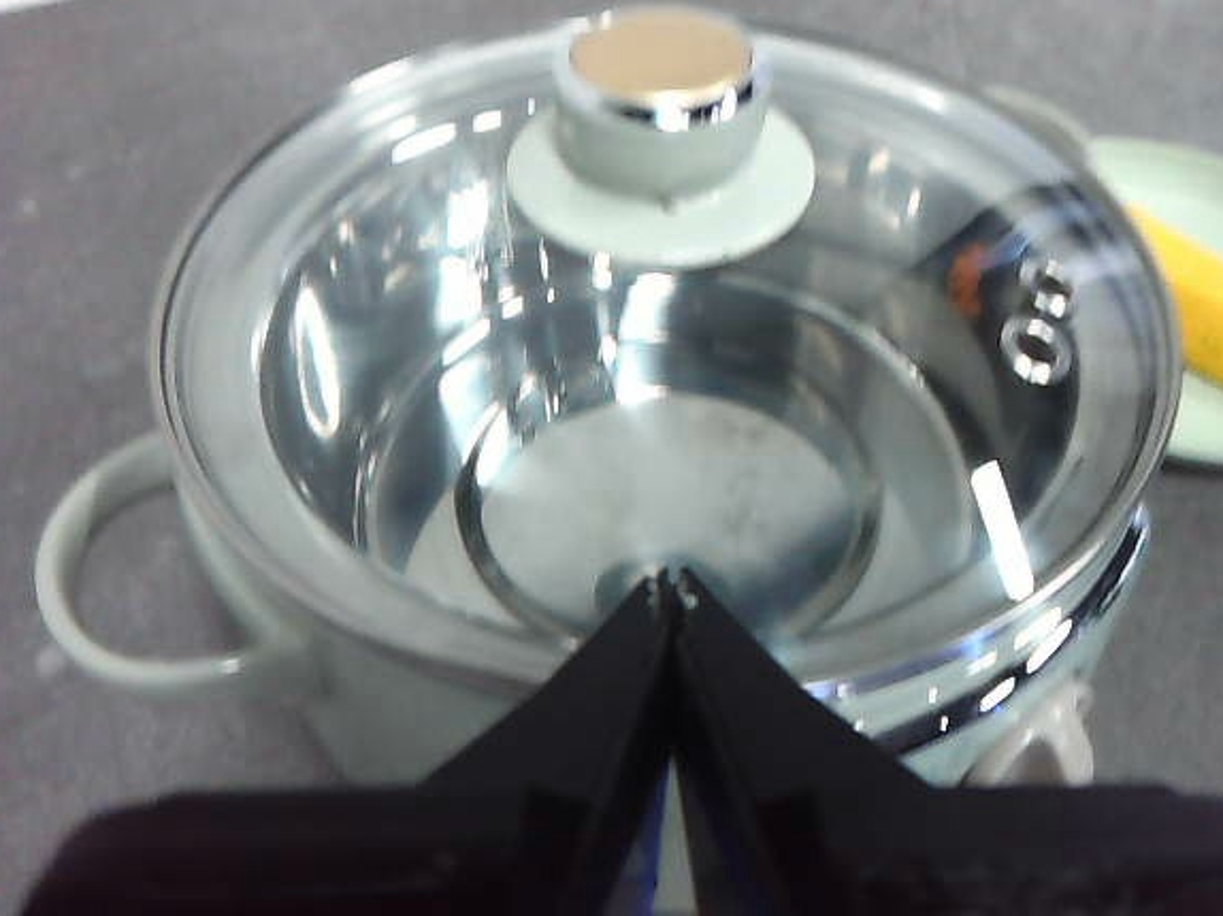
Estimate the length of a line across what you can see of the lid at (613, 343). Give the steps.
Actual size ≈ 23.4 cm
Edge pixels: (160, 347), (1172, 339)
Size in pixels = sqrt((1172 - 160)^2 + (347 - 339)^2) = 1012 px
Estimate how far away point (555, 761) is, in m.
0.082
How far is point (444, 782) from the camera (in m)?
0.079
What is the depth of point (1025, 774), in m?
0.220
